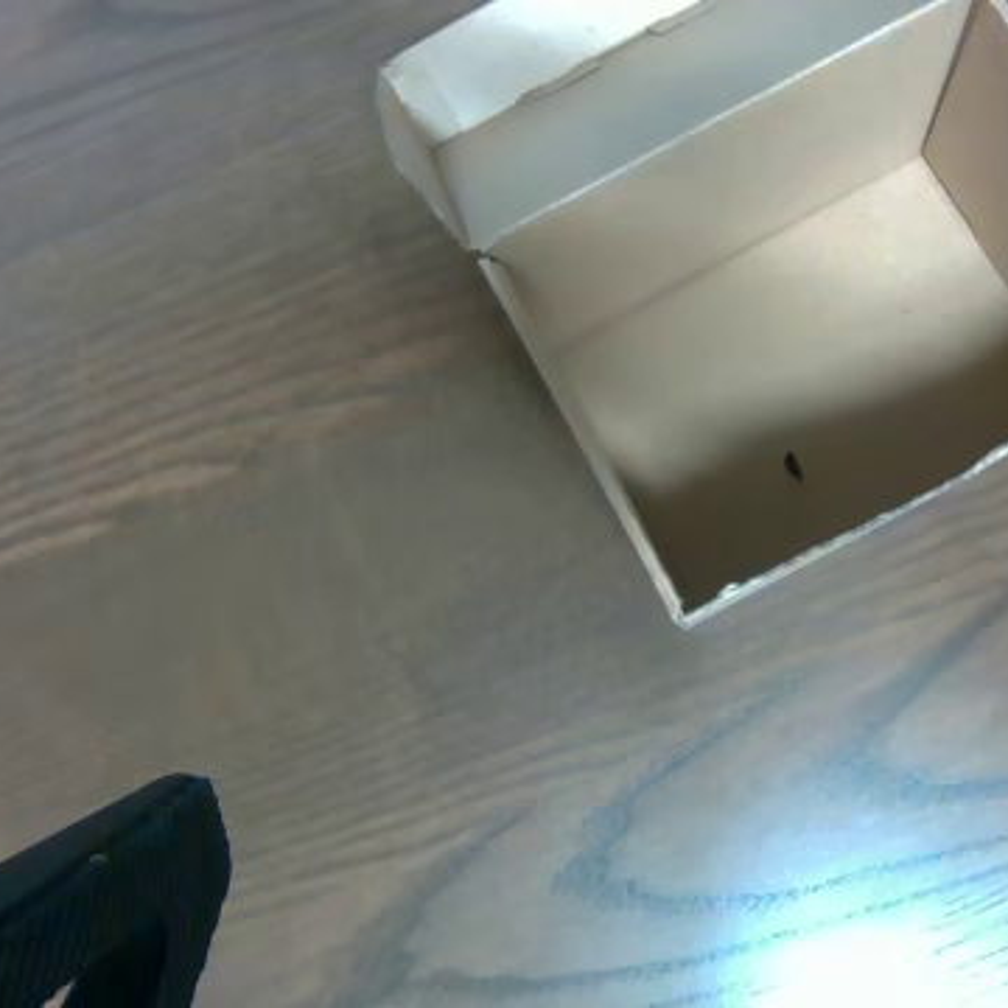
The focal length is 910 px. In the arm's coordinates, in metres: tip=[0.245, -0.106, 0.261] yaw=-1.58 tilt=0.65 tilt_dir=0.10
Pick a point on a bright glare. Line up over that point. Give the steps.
Bright glare: at (855, 939)
Spot straight below the gripper: (686, 720)
Error right in the image ≈ 0.065 m
Error up in the image ≈ -0.080 m
Image right, in the arm's axes = (cos(yaw), sin(yaw)) = (cos(-1.58), sin(-1.58)) = (-0.009, -1.000)
Image up, in the arm's axes = (-sin(yaw), cos(yaw)) = (1.000, -0.009)
Move = error right × image right + error up × image up = 0.065 × (-0.009, -1.000) + (-0.080) × (1.000, -0.009) = (-0.081, -0.064) m
New position = tip + move = (0.245, -0.106) + (-0.081, -0.064) = (0.164, -0.170) m
Distance to move = √((-0.081)² + (-0.064)²) = 0.103 m
Lined up already (within 0.02 m)? 0.103 ≥ 0.02, so no
